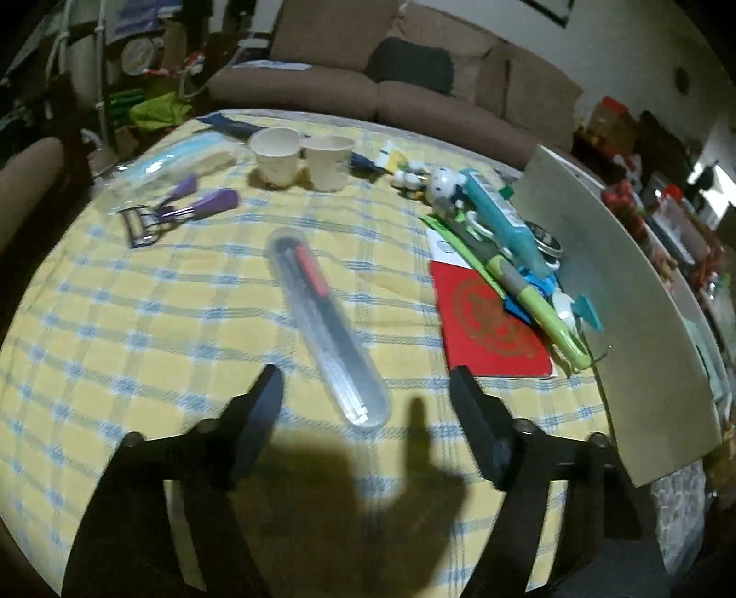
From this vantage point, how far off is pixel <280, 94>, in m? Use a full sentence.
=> Looking through the camera, pixel <280, 94> is about 0.73 meters away.
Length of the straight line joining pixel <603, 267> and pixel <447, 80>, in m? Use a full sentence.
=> The segment joining pixel <603, 267> and pixel <447, 80> has a length of 1.28 meters.
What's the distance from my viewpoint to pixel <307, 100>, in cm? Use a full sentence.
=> Along the camera's viewing axis, pixel <307, 100> is 76 centimeters out.
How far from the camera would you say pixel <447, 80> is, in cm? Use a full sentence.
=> The z-distance from the camera to pixel <447, 80> is 100 centimeters.
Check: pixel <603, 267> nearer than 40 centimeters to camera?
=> yes
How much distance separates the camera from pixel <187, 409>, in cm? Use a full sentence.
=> From the viewpoint of this photo, pixel <187, 409> is 11 centimeters away.
